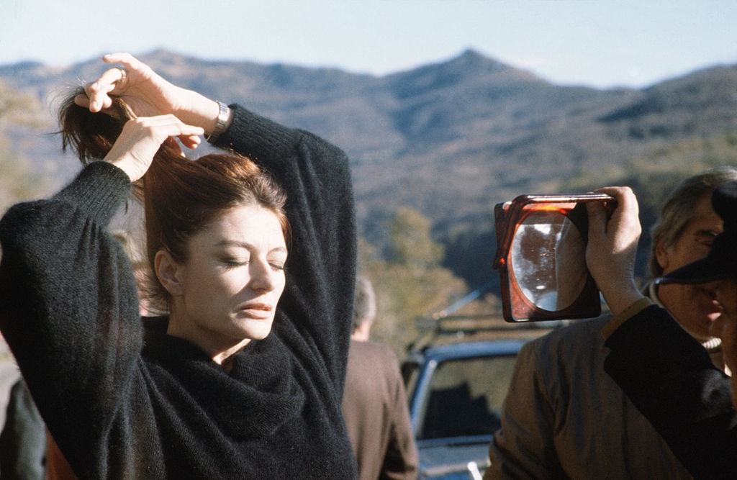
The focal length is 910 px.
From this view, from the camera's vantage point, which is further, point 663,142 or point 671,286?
point 663,142

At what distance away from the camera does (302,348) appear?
2332mm

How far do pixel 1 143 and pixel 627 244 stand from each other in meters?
29.8

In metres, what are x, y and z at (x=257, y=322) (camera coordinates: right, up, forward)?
(-0.26, -0.19, 2.13)

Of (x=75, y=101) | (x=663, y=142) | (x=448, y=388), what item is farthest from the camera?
(x=663, y=142)

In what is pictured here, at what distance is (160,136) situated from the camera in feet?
6.62

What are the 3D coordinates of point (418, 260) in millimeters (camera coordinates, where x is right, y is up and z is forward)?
(1841, -742, 33438)

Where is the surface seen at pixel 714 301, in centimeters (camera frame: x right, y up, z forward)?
(93, -17, 245)

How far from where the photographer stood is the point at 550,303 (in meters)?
1.91

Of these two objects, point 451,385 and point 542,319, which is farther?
point 451,385

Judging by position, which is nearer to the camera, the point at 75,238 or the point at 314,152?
the point at 75,238

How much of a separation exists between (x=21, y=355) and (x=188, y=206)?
0.56 meters

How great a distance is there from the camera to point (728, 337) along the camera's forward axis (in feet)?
5.51

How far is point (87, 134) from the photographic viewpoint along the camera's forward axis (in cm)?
222

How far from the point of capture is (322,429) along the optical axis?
86.7 inches

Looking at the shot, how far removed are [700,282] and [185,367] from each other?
3.75 feet

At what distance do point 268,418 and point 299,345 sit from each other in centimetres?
28

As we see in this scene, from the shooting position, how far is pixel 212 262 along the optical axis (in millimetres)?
2127

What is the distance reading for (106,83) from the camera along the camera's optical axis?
2.12m

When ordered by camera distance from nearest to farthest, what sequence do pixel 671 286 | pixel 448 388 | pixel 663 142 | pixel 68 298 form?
pixel 68 298, pixel 671 286, pixel 448 388, pixel 663 142

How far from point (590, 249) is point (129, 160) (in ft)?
3.30

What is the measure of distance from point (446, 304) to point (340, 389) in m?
25.8

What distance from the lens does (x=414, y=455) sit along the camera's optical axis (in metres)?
3.83
